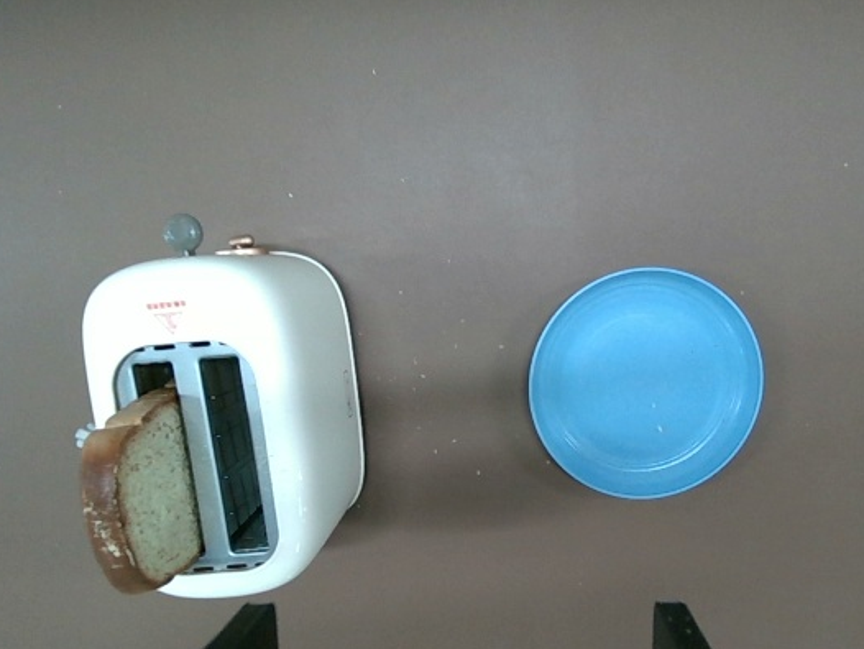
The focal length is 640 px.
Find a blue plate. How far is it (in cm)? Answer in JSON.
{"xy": [646, 383], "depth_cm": 55.3}
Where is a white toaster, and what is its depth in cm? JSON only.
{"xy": [314, 386], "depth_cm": 43.4}
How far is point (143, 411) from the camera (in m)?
0.367
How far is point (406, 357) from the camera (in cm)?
55.3
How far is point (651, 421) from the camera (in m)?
0.560
